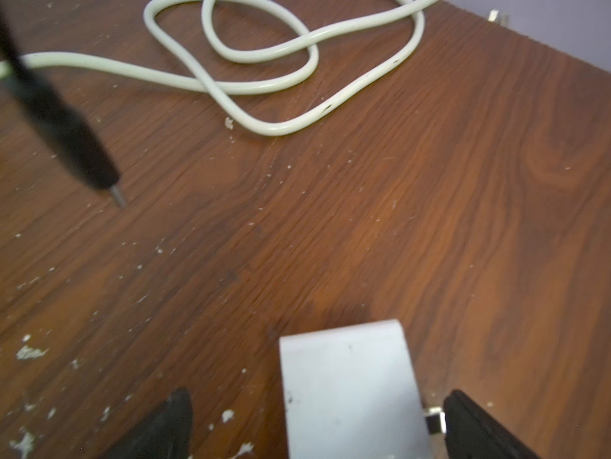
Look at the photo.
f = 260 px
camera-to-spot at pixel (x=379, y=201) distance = 159 mm
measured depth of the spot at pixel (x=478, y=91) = 204 mm
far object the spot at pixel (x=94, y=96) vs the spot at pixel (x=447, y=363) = the spot at pixel (x=94, y=96)
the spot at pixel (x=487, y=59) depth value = 222 mm
